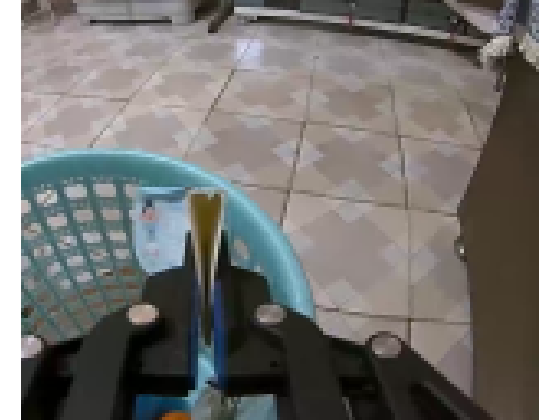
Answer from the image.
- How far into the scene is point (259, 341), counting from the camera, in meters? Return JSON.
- {"estimate_m": 0.080}
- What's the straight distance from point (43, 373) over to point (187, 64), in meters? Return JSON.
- {"estimate_m": 1.518}
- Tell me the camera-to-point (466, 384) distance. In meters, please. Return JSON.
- {"estimate_m": 0.621}
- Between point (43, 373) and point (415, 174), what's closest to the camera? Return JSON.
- {"estimate": "point (43, 373)"}
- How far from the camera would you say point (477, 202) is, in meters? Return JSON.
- {"estimate_m": 0.709}
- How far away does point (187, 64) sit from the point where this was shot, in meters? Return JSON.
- {"estimate_m": 1.405}
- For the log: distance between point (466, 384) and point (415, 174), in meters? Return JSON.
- {"estimate_m": 0.592}
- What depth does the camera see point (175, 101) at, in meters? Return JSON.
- {"estimate_m": 1.215}
